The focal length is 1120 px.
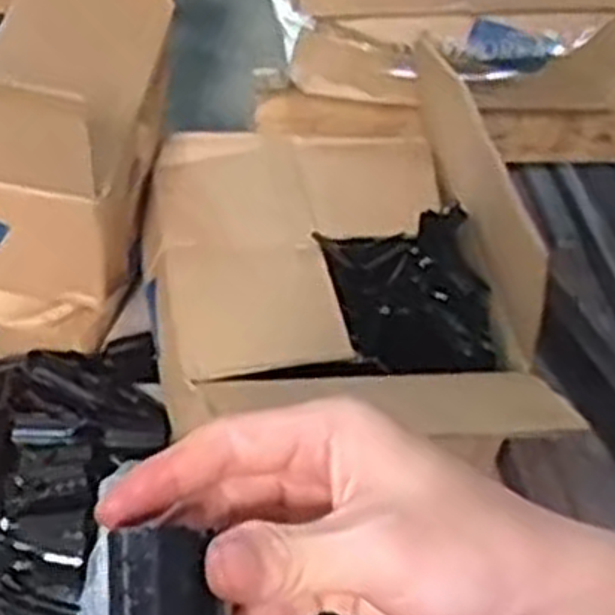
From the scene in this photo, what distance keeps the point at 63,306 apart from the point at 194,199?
165 mm

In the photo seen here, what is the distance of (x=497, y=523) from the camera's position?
361mm

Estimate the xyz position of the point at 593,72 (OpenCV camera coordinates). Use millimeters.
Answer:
(266, -221, 1064)

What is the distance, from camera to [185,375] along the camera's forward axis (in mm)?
885

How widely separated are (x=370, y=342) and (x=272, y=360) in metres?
0.10

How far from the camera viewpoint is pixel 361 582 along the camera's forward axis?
346 millimetres

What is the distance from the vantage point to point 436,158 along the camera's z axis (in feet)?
3.39

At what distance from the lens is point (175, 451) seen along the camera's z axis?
366mm

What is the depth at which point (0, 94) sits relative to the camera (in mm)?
737

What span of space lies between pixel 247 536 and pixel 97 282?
0.60 m

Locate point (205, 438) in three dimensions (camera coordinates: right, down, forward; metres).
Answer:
(-0.034, 0.043, 0.369)

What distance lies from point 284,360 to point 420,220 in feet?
0.61

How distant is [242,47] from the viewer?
1409 millimetres

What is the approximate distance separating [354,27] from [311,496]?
2.299 ft

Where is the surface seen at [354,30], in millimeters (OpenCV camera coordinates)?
(42, -253, 1013)

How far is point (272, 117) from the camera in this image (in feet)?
3.64

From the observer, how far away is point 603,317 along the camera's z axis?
3.667 feet

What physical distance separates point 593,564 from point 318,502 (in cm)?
9.0
